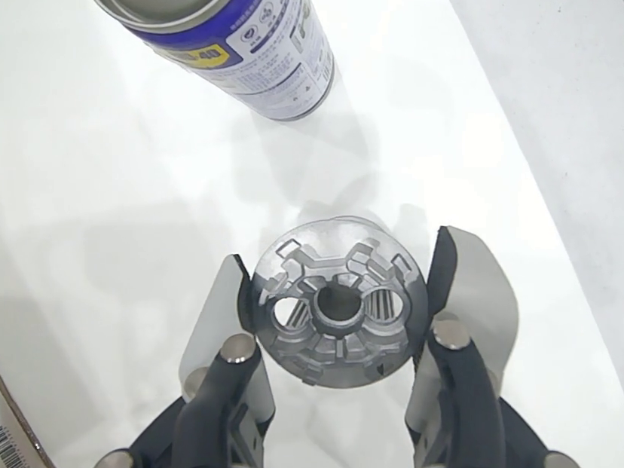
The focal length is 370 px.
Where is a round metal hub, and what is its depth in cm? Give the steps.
Pixel: (340, 301)
Endpoints: (255, 312), (425, 293)
Span in the image = √((425 − 255)² + (312 − 293)²) = 171 px
Real span ≈ 4.7 cm
Depth = focal length × real span / span in the image = 370 × 4.7 / 171 = 10.2 cm
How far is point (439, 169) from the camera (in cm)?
16.4
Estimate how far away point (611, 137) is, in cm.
68.2
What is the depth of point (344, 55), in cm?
16.1
